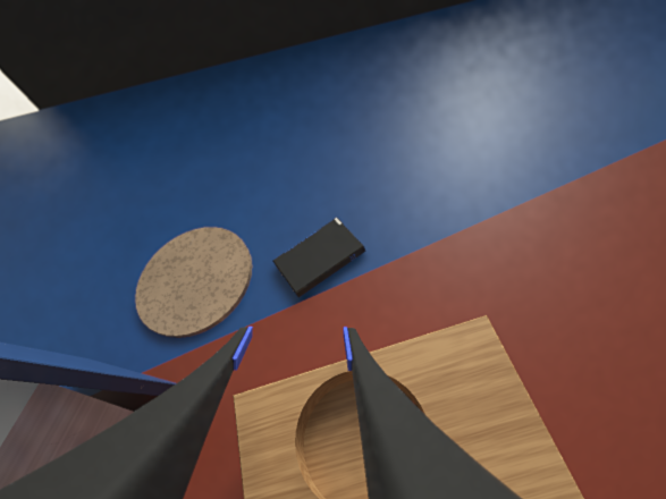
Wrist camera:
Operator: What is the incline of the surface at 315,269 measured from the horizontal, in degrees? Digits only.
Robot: 1
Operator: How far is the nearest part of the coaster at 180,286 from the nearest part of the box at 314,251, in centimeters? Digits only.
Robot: 1.7
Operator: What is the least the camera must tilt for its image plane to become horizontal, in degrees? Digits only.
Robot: 37
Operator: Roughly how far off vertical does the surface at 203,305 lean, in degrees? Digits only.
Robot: 90
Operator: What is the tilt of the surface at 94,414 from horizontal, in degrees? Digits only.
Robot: 90
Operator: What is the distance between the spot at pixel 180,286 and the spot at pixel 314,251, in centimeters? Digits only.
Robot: 9.7
